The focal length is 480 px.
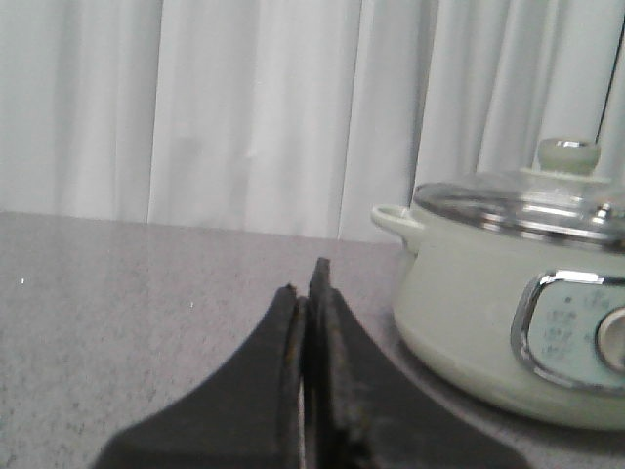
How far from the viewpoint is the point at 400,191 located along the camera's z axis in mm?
792

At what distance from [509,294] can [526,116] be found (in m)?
0.549

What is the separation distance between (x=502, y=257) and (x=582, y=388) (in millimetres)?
92

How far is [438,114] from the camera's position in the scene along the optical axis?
753mm

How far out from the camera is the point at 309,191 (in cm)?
79.0

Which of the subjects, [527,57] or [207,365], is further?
[527,57]

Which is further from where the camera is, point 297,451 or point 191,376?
point 191,376

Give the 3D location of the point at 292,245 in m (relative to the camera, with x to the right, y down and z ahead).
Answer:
(-0.033, 0.051, 0.749)

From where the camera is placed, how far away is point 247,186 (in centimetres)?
78.7

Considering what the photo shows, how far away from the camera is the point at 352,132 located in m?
0.760

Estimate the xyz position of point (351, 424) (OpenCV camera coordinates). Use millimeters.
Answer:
(5, 29, 65)

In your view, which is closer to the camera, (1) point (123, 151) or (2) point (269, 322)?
(2) point (269, 322)

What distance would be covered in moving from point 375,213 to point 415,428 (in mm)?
343

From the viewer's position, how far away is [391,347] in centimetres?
43.8

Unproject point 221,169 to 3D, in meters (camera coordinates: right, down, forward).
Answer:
(-0.150, -0.070, 0.778)

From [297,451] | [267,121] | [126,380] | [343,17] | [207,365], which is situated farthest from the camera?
[267,121]

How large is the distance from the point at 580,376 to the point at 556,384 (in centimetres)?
1.6

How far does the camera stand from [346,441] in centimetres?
6.4

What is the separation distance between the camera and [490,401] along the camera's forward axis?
340mm

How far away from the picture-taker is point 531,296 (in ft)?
1.015

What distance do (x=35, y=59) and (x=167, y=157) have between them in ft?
0.785

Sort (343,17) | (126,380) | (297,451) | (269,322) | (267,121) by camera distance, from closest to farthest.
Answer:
(297,451), (269,322), (126,380), (343,17), (267,121)

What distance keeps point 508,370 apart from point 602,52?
0.636m
